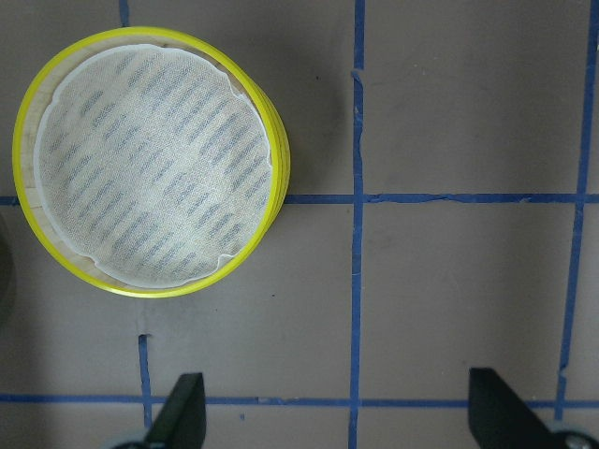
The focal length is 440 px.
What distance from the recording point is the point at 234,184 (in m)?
0.385

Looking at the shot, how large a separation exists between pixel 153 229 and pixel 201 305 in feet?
0.450

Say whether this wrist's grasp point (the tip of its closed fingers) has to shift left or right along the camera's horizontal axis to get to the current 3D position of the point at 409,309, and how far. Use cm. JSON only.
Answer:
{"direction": "right", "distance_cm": 11.0}

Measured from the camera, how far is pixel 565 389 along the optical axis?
1.641ft

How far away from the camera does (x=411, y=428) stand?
514mm

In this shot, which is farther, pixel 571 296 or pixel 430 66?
pixel 571 296

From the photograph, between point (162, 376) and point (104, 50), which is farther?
point (162, 376)

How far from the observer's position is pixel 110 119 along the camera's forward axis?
0.380 meters

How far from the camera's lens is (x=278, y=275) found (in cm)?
48.9

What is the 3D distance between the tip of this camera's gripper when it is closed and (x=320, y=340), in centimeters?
34.9

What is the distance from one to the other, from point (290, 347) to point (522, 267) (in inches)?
10.80

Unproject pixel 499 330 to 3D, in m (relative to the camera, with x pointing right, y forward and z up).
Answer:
(0.224, 0.492, -0.120)

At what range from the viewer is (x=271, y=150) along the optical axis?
343mm

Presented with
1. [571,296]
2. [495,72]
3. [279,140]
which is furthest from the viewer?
[571,296]

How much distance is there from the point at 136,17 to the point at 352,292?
14.61 inches

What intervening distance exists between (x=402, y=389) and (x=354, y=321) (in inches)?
3.98

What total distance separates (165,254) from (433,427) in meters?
0.370

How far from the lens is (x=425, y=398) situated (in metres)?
0.507

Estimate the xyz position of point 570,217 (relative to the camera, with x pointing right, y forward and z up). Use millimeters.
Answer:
(290, 468, 8)

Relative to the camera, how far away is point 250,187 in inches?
15.12

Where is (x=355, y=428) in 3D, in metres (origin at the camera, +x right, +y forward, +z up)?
(0.064, 0.517, -0.243)

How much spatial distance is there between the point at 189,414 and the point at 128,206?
0.300m

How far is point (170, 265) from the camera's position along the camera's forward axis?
39.9 centimetres

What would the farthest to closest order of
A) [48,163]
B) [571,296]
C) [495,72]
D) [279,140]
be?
[571,296] → [495,72] → [48,163] → [279,140]

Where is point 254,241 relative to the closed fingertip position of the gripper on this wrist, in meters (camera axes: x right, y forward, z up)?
(-0.051, 0.198, 0.043)

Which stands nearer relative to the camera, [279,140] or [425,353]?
[279,140]

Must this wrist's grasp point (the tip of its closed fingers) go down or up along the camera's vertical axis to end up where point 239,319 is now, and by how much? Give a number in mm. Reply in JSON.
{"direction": "down", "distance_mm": 51}
